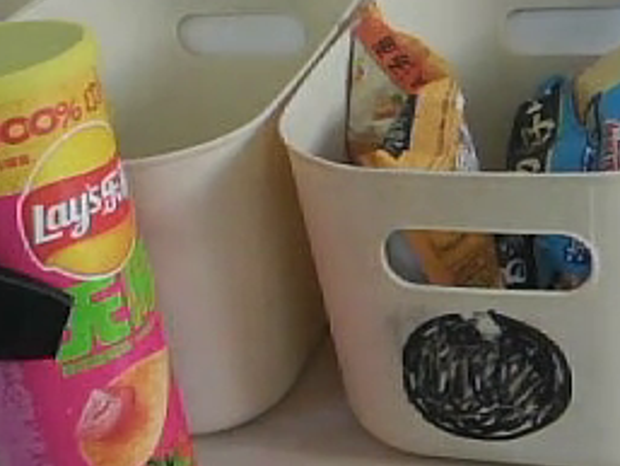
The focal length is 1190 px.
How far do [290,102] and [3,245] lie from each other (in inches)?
6.23

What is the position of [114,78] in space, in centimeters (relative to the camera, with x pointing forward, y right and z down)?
(68.7, -10.9, -8.7)

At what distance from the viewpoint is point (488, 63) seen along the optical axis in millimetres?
634

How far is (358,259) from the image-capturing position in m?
0.449

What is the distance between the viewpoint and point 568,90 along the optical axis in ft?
1.943

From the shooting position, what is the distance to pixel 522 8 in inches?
24.27

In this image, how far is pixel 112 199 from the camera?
383mm

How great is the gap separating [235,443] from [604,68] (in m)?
0.247

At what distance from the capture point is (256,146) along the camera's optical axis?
475 millimetres

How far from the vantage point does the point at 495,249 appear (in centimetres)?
44.9

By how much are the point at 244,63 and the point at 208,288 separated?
0.229 meters

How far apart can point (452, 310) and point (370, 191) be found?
0.058 meters

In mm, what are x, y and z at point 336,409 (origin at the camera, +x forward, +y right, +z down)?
(541, 12, 80)

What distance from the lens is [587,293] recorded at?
420 mm

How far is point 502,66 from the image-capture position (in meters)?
0.634

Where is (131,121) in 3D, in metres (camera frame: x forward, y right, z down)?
(0.699, -0.102, -0.064)
